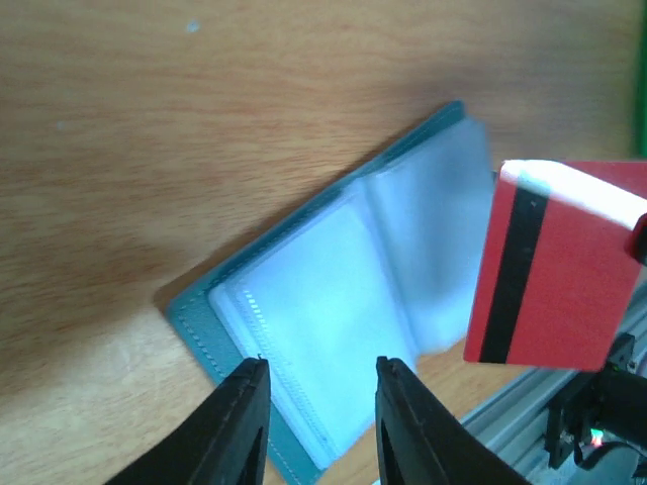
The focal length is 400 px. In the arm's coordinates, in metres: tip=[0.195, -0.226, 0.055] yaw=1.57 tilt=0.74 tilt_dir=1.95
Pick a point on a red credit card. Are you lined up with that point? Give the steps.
Red credit card: at (558, 277)
Spot straight below the gripper: (242, 327)
Offset right in the picture ≈ 0.089 m
Offset up in the picture ≈ 0.013 m
Picture right, in the arm's axes = (cos(yaw), sin(yaw)) = (cos(1.57), sin(1.57)) = (0.001, 1.000)
Picture up, in the arm's axes = (-sin(yaw), cos(yaw)) = (-1.000, 0.001)
Move = offset right * picture right + offset up * picture up = 0.089 * (0.001, 1.000) + 0.013 * (-1.000, 0.001) = (-0.013, 0.089) m
Goal = tip + move = (0.195, -0.226) + (-0.013, 0.089) = (0.182, -0.137) m
Distance to move = sqrt((-0.013)^2 + 0.089^2) = 0.090 m
Lined up (within 0.02 m)? 0.090 >= 0.02, so no
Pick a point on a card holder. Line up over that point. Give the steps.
Card holder: at (365, 275)
Spot straight below the gripper: (242, 327)
Offset right in the picture ≈ 0.052 m
Offset up in the picture ≈ 0.008 m
Picture right, in the arm's axes = (cos(yaw), sin(yaw)) = (cos(1.57), sin(1.57)) = (0.001, 1.000)
Picture up, in the arm's axes = (-sin(yaw), cos(yaw)) = (-1.000, 0.001)
Move = offset right * picture right + offset up * picture up = 0.052 * (0.001, 1.000) + 0.008 * (-1.000, 0.001) = (-0.008, 0.052) m
Goal = tip + move = (0.195, -0.226) + (-0.008, 0.052) = (0.187, -0.174) m
Distance to move = sqrt((-0.008)^2 + 0.052^2) = 0.053 m
Lined up to begin with (within 0.02 m)? 0.053 >= 0.02, so no
